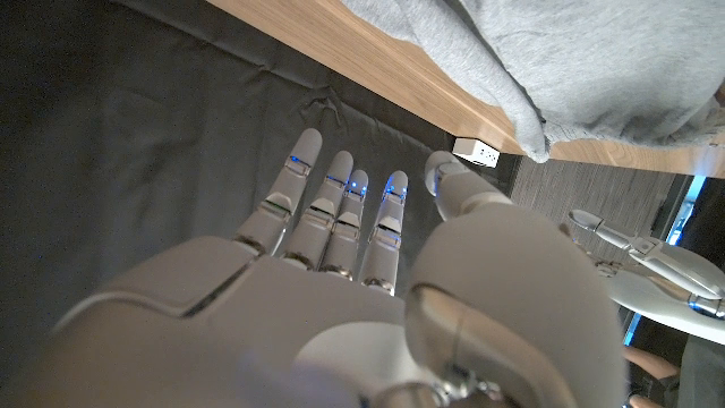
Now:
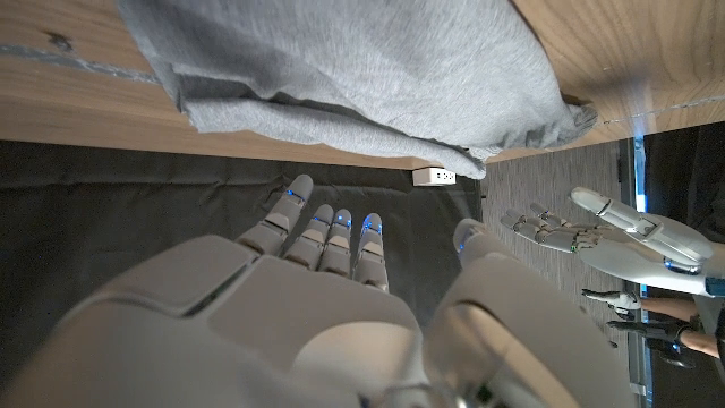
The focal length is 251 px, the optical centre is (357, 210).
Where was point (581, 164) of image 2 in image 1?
[620, 199]
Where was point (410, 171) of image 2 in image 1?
[454, 137]
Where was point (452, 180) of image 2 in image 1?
[493, 163]
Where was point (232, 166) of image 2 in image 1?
[283, 53]
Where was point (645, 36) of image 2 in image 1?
out of view
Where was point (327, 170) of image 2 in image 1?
[375, 101]
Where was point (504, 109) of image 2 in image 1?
[638, 69]
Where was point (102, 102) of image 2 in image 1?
out of view
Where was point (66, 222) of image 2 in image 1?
[101, 43]
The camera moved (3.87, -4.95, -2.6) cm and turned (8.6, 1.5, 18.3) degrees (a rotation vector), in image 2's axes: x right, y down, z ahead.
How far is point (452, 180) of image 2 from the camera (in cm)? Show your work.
Same point in image 1: (493, 163)
Lens distortion: small
With the camera's turn undone = (493, 163) rotated by (-8.6, -1.5, -18.3) degrees = (466, 164)
Parallax in y = 164 - 180 = -16 px
Pixels from centre = 164 - 210 = -46 px
Depth = (focal length × move down - pixels from centre × move ahead) / parallax = (251 × (-4.95) - (-46) × (-2.6)) / (-16) = (-1242.45 - 119.6) / (-16) = -1362.05 / (-16) = 85.1 cm
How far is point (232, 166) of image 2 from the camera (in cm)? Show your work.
Same point in image 1: (283, 53)
Lens distortion: small, but non-square pixels can throw off triangulation
Depth ≈ 47.8 cm
